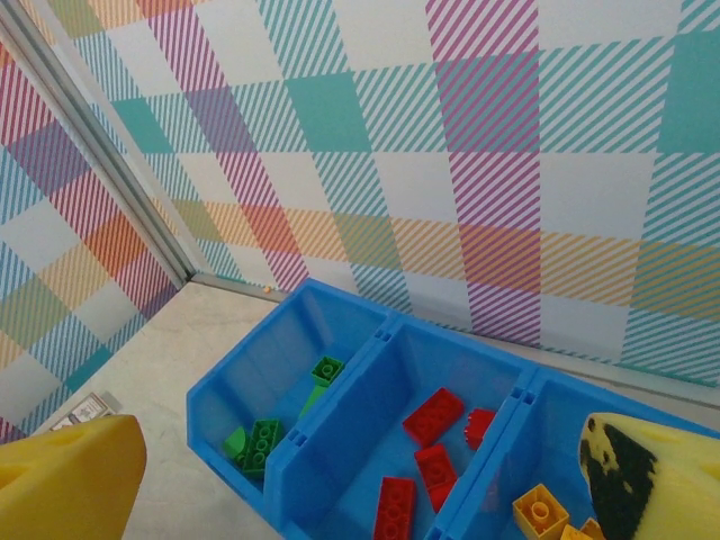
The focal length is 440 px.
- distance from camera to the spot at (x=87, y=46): 0.60 meters
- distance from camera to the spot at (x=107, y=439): 0.08 meters
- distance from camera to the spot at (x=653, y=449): 0.07 meters
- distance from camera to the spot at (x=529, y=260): 0.48 meters
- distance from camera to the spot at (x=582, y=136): 0.37 meters
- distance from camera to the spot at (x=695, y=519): 0.06 meters
